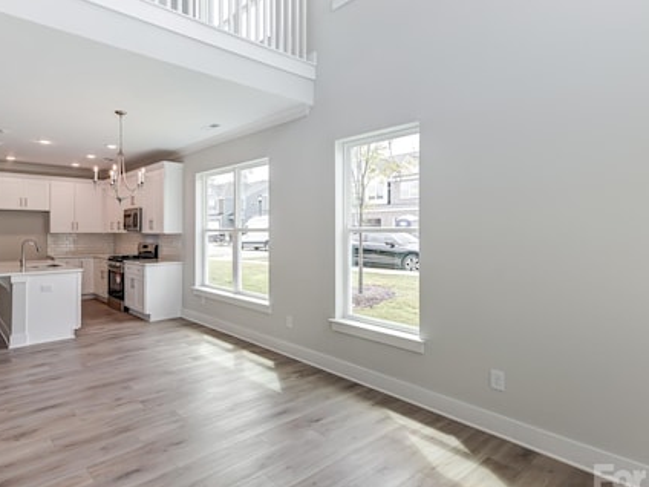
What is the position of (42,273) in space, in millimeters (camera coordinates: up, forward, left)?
(-350, 4260, 3284)

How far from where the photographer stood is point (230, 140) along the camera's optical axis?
16.4 feet

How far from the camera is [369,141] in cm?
367

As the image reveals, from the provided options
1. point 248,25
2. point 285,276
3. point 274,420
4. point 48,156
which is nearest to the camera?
point 274,420

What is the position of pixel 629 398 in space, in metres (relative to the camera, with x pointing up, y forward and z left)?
(-0.82, 2.47, -1.58)

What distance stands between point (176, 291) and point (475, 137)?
459 cm

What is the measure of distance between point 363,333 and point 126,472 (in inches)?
82.5

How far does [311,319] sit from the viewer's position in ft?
13.4

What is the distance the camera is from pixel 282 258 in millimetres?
4379

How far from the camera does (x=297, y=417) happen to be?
292 cm

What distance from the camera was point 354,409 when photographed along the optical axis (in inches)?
122

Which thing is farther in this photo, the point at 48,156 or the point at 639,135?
the point at 48,156

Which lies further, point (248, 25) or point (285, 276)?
point (285, 276)

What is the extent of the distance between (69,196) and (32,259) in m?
1.38

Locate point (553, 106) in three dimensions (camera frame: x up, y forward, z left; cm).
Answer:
(82, 263, -133)

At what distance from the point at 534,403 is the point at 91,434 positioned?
110 inches

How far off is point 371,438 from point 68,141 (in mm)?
5184

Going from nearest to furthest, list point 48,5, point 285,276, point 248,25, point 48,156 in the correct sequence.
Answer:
1. point 48,5
2. point 248,25
3. point 285,276
4. point 48,156

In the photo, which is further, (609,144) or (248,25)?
(248,25)

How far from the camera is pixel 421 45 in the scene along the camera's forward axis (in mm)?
3183

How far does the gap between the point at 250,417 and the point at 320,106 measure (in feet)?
9.16

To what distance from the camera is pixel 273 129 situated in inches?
173

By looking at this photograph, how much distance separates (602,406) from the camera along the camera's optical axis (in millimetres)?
2546
